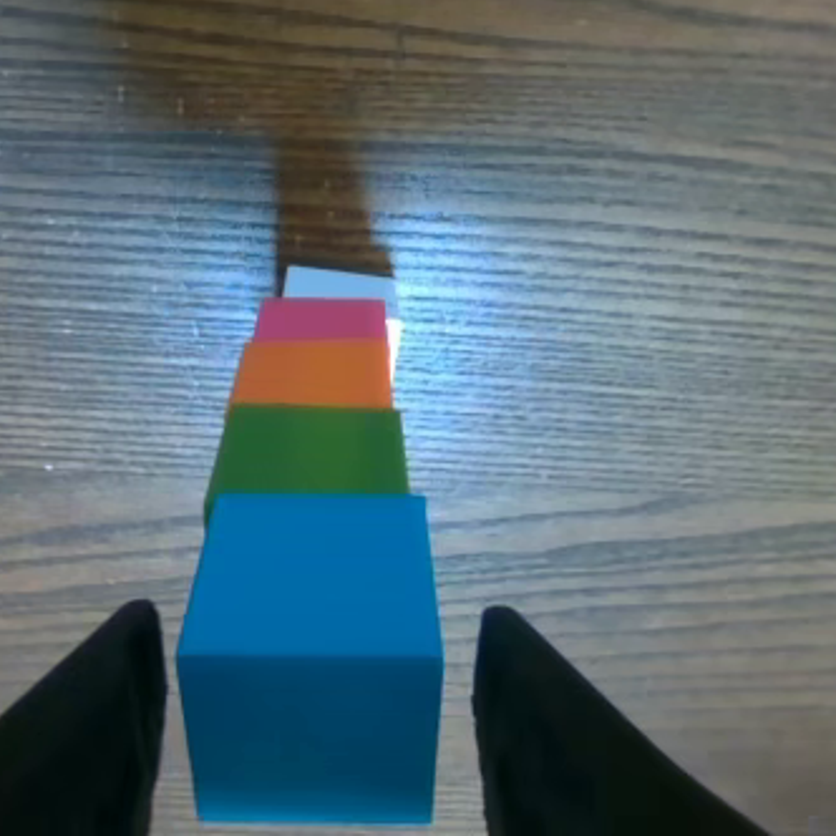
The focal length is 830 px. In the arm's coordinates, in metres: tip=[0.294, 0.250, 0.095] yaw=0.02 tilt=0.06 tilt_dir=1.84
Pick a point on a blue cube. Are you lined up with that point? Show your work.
Blue cube: pixel (305, 683)
Where the gripper would land: (323, 644)
Error right in the image ≈ -0.002 m
Error up in the image ≈ 0.011 m (measured in the arm's xy plane; from this camera angle, the point appears below the landing spot)
Image right, in the arm's axes = (cos(yaw), sin(yaw)) = (cos(0.02), sin(0.02)) = (1.000, 0.020)
Image up, in the arm's axes = (-sin(yaw), cos(yaw)) = (-0.020, 1.000)
Move = error right · image right + error up · image up = -0.002 · (1.000, 0.020) + 0.011 · (-0.020, 1.000) = (-0.002, 0.011) m
New position = tip + move = (0.294, 0.250) + (-0.002, 0.011) = (0.292, 0.261) m
Distance to move = √((-0.002)² + 0.011²) = 0.011 m
Lined up (within 0.02 m)? 0.011 < 0.02, so yes
